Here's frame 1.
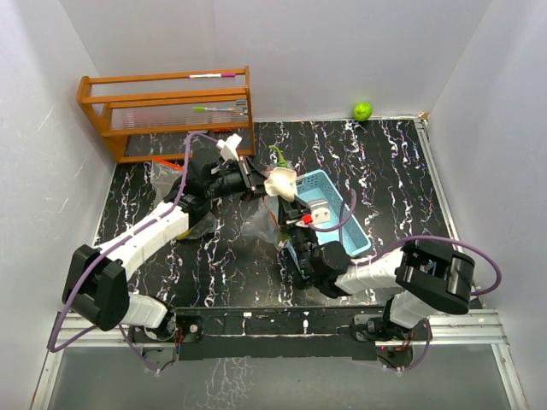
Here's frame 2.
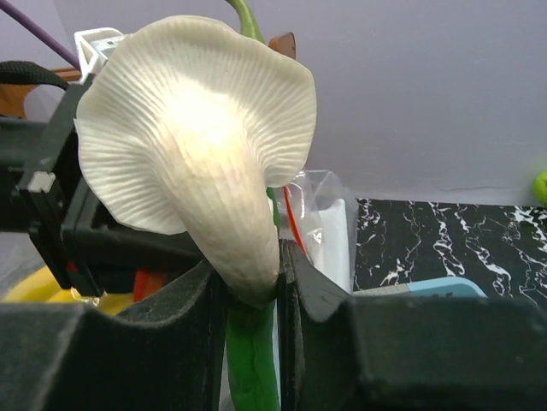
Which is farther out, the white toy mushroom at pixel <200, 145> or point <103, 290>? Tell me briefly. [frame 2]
I think point <103, 290>.
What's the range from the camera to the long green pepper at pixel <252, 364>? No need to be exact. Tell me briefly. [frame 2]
The depth is 13 centimeters.
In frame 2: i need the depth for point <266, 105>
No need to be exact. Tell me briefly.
I'd estimate 11 centimeters.
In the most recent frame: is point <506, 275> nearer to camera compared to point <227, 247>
Nope
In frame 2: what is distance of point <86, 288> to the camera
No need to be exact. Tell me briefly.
Roughly 16 centimeters.
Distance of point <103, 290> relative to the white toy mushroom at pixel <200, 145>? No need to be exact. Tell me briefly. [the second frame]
Approximately 11 centimeters.
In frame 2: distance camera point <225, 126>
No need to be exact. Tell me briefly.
Point <225, 126> sits about 10 centimeters away.
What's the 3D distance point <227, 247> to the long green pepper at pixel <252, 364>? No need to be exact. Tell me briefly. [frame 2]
The distance is about 6 centimeters.
